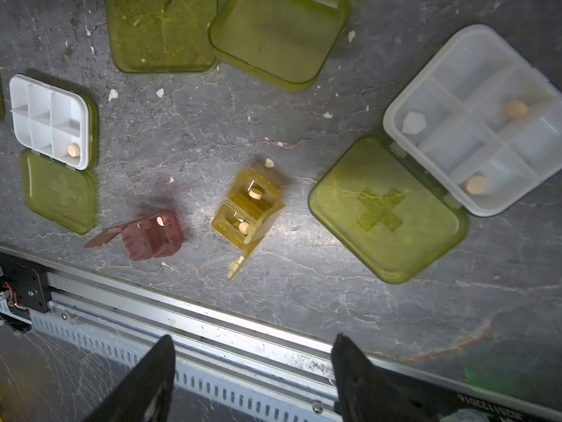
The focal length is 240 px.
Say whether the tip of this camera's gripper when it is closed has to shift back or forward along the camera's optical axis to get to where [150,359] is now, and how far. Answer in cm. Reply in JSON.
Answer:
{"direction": "back", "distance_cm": 2.0}

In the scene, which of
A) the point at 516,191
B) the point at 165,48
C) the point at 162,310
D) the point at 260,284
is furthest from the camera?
the point at 162,310

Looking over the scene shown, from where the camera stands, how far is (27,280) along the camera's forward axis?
29.7 cm

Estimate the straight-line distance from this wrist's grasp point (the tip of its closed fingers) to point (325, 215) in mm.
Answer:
126

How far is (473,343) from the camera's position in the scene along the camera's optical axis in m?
0.214

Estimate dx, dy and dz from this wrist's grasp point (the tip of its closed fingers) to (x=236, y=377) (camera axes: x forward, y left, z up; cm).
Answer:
(18.3, 4.5, -13.5)

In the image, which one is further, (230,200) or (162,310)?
(162,310)

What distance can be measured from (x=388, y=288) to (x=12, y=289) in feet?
1.610

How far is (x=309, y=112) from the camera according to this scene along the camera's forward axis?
0.609 ft

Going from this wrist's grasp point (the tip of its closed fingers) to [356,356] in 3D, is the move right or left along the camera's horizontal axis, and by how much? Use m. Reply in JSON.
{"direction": "right", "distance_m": 0.033}

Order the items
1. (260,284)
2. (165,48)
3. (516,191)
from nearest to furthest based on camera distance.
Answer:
(516,191), (165,48), (260,284)

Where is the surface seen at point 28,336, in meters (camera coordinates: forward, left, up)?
(0.346, 0.414, -0.192)

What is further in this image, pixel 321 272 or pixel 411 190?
pixel 321 272

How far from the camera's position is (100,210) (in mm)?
252

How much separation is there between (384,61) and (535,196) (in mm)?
131

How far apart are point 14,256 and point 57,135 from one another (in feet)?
0.732

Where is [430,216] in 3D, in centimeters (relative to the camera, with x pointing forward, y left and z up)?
(18.7, -11.0, -0.4)

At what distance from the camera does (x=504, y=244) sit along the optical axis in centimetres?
18.8

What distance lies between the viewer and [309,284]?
8.94 inches

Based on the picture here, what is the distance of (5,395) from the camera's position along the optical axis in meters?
0.422

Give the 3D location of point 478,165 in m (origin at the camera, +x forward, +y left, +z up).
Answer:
(0.163, -0.124, 0.027)

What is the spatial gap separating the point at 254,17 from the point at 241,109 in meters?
0.058

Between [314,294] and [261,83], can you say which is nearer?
[261,83]

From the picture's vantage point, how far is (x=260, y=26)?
15.9 cm

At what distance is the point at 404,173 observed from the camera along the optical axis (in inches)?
7.24

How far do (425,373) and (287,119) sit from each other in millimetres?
246

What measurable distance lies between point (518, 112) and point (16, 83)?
1.349 ft
